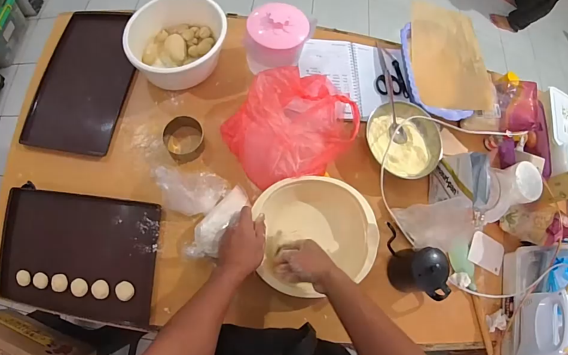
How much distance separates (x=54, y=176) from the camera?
2.234 ft

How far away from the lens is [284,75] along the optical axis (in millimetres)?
709

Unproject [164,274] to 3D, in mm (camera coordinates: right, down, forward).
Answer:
(-230, 182, 662)

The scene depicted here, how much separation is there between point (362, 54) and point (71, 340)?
3.462ft

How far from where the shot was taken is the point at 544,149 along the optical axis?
2.613 ft

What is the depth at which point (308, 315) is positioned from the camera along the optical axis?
2.199ft

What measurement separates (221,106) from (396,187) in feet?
1.339

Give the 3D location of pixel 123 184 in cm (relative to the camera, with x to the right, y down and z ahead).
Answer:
(-32.7, 0.9, 70.0)

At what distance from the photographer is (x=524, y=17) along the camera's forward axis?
193.9 centimetres

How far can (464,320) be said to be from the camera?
2.315 ft

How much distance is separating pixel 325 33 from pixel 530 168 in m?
0.573

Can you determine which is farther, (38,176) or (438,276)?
(38,176)

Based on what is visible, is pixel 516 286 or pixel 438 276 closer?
pixel 438 276

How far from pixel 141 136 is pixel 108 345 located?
2.023 feet

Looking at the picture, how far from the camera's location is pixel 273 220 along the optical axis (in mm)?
698

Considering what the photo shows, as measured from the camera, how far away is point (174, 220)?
69.8 cm

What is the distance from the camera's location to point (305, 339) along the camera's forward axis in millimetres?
471

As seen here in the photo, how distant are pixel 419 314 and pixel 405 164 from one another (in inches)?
12.64

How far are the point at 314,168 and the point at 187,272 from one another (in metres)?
0.317

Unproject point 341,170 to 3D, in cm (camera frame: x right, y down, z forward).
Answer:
(12.3, -1.7, 78.2)
